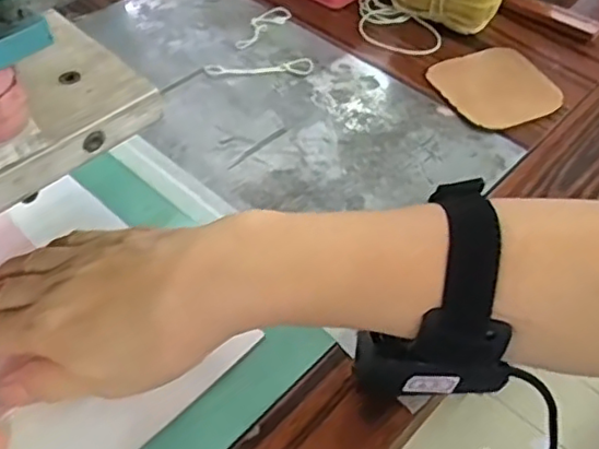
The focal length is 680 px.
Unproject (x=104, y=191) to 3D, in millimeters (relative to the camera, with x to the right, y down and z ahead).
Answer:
(-121, -21, 422)

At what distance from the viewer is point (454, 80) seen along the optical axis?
48.6cm

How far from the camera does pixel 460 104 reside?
1.558 ft

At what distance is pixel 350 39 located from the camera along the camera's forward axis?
0.534 meters

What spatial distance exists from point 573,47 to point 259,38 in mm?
253

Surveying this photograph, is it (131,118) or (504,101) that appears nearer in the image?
(131,118)

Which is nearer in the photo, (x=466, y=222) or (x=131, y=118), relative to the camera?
(x=466, y=222)

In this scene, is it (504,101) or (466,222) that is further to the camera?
(504,101)

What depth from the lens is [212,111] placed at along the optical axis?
474 millimetres

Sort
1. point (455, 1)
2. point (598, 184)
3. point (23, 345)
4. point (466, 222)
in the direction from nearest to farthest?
point (466, 222) → point (23, 345) → point (598, 184) → point (455, 1)

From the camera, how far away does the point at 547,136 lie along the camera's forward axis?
46.0 cm

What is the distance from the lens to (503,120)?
0.472 m

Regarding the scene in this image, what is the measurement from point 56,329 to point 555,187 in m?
0.316

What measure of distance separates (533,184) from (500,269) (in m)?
0.188

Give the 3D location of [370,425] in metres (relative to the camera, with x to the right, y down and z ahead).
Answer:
(0.034, 0.095, 0.332)

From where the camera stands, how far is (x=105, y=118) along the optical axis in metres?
0.311

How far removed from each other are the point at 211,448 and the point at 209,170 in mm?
180

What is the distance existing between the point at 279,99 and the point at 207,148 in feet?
0.221

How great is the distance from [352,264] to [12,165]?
151 mm

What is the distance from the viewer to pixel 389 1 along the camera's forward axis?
1.809 feet

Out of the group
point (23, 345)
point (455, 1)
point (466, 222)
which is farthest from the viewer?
point (455, 1)

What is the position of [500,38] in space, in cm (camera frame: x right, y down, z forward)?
(16.5, -15.3, 53.9)

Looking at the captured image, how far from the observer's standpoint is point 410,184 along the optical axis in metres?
0.432
